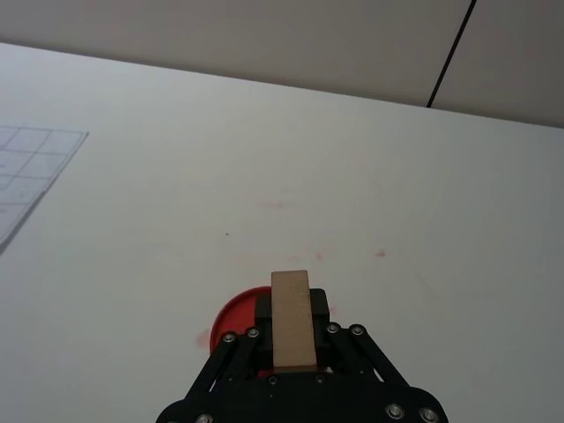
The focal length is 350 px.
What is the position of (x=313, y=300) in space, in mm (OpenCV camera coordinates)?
(13, 40, 153)

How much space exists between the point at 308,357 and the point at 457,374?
0.13 m

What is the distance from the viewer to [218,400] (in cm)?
10.1

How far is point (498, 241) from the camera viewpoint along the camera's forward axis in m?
0.28

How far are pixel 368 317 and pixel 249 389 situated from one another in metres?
0.14

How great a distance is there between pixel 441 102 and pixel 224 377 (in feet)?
1.34

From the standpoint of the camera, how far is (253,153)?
31.7cm

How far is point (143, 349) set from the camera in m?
0.20

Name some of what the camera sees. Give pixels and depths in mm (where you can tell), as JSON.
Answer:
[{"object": "stamp", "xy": [293, 330], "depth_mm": 143}, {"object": "red disc", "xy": [235, 322]}]

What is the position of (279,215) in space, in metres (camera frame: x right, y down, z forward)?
(-0.003, 0.003, 0.273)

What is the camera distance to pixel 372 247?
26.4 centimetres

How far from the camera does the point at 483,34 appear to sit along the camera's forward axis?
36.1cm

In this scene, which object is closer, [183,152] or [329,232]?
[329,232]

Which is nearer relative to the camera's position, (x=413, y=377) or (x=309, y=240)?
(x=413, y=377)

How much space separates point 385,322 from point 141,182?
0.21 meters

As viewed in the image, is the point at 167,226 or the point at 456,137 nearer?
the point at 167,226

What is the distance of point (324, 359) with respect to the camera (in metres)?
0.14

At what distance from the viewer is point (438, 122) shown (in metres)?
0.39
